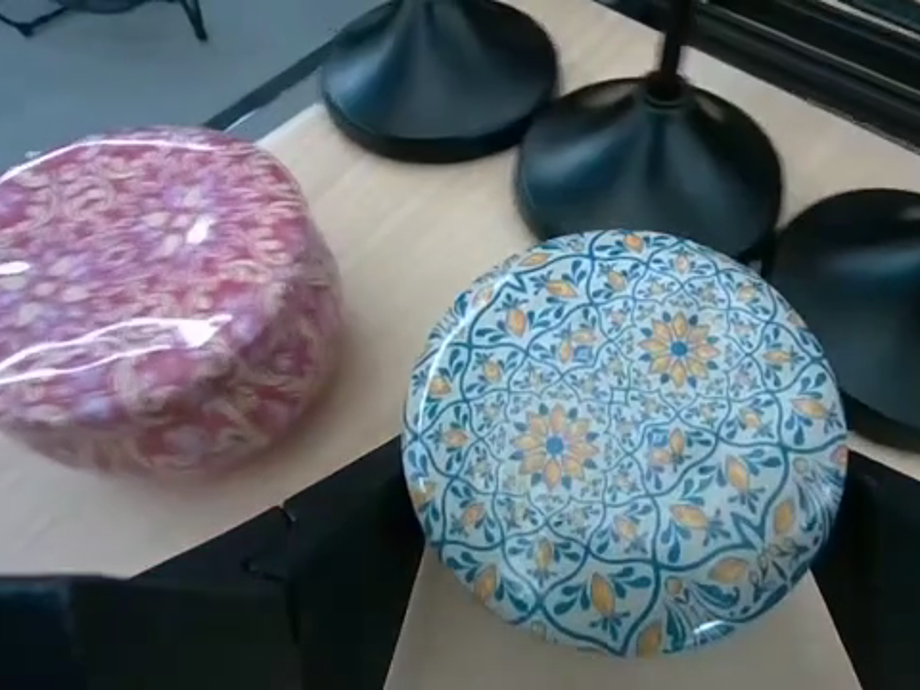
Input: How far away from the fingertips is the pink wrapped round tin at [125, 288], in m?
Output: 0.084 m from the fingertips.
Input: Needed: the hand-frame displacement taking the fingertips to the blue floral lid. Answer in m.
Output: Should be 0.001 m right, 0.016 m up and 0.020 m back.
